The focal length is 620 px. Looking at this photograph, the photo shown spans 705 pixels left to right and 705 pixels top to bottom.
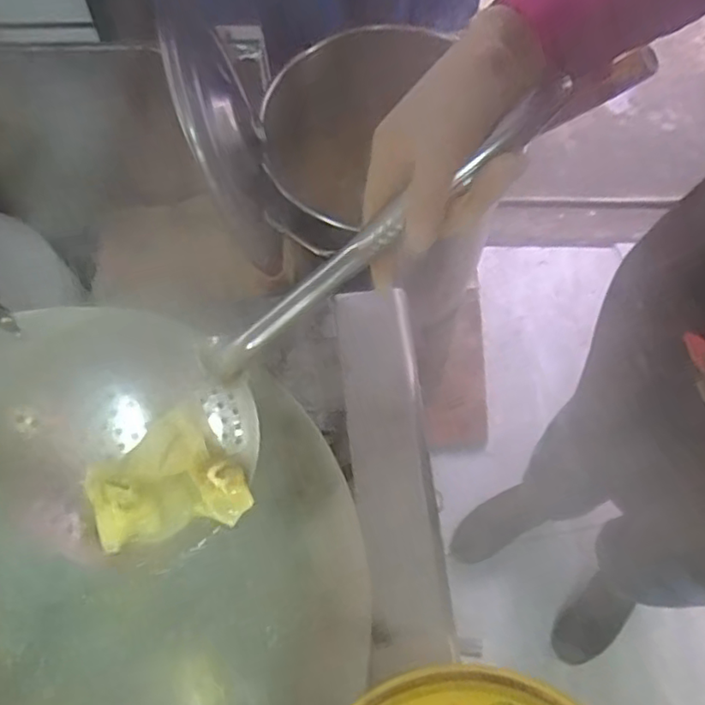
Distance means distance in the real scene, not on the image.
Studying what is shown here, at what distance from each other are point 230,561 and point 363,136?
702mm

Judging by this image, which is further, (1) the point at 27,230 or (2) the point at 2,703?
(1) the point at 27,230

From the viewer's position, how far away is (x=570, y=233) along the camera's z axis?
1.463m

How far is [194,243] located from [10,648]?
755 mm

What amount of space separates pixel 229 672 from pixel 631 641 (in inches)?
35.79

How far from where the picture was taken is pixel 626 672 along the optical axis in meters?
1.068

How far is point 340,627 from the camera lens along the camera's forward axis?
0.457 metres

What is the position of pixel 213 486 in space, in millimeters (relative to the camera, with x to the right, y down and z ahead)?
(-99, 95, 442)

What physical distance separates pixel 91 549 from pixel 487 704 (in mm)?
290

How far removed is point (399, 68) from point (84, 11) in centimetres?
44.3

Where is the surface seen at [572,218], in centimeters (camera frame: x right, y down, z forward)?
(52.9, -32.0, 149.4)

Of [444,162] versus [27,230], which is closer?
[444,162]

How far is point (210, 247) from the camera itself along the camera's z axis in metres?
1.093

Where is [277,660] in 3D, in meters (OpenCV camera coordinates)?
(-0.056, 0.228, 0.455)

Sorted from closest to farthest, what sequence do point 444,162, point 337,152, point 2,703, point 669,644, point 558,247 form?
point 444,162 → point 2,703 → point 337,152 → point 669,644 → point 558,247

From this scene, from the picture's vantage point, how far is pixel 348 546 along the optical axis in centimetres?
46.8

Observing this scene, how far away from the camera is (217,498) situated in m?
0.441

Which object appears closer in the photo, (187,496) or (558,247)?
(187,496)

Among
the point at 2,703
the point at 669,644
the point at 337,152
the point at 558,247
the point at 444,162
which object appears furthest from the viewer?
the point at 558,247

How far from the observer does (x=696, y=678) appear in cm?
104.8

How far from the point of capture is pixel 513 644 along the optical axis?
1.103m

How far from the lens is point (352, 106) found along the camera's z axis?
904 mm

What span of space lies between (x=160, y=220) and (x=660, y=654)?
1.148 meters
